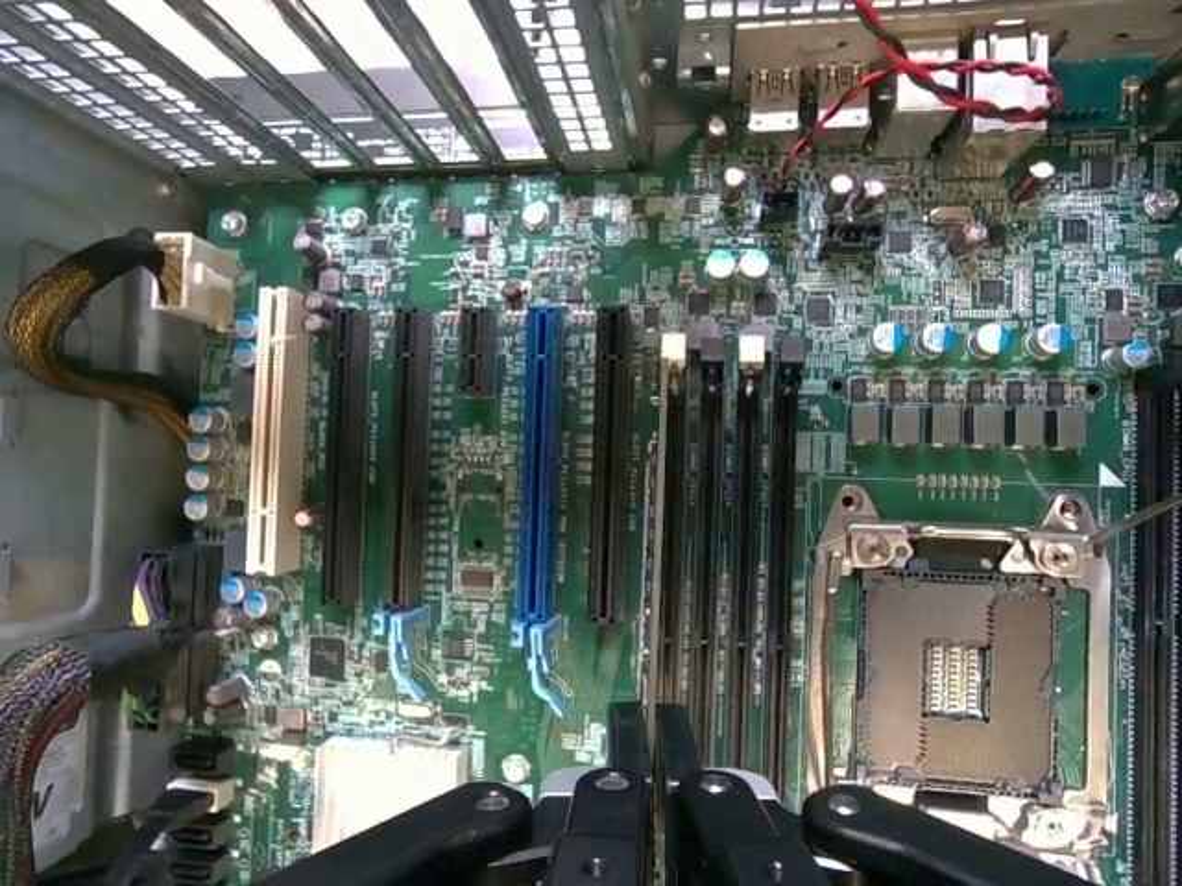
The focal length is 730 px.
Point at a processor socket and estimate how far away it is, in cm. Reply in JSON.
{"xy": [961, 665], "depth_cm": 19.6}
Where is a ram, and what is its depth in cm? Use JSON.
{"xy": [652, 573], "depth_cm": 20.4}
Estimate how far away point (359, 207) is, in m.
0.23
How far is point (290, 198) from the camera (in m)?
0.23
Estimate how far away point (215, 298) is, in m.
0.22
